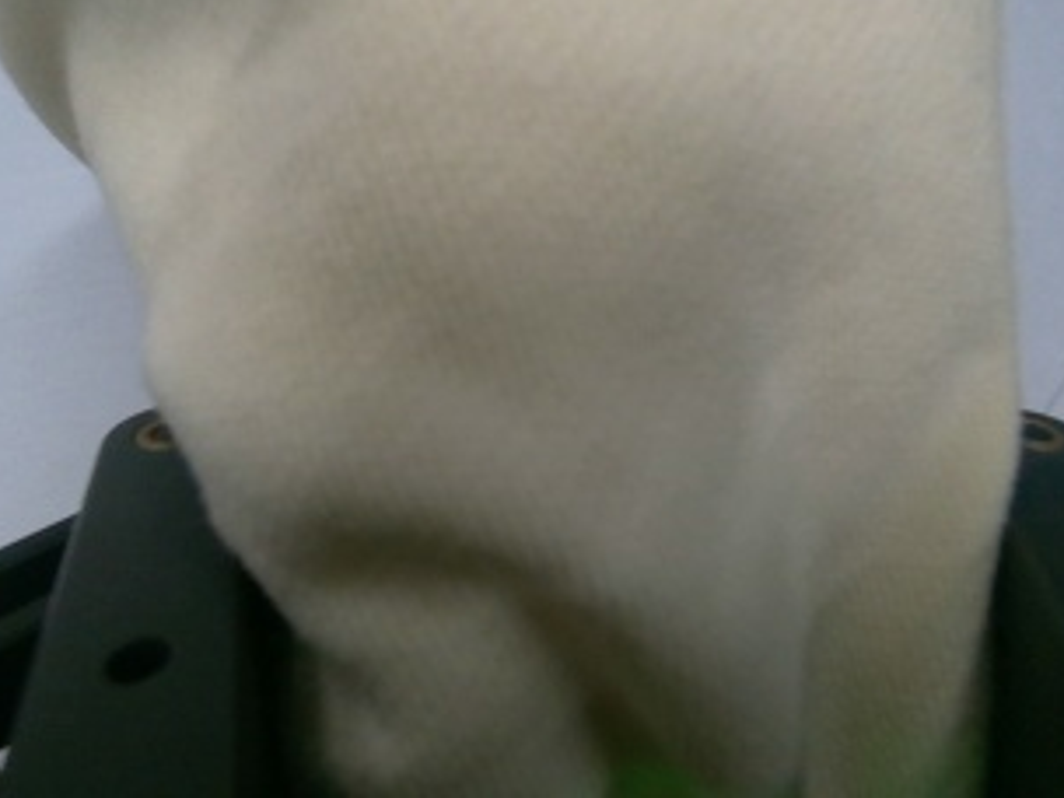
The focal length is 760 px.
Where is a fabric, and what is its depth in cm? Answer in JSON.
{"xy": [589, 393], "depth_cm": 5.6}
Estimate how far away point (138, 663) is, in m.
0.059
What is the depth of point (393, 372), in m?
0.054
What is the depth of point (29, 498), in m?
0.137
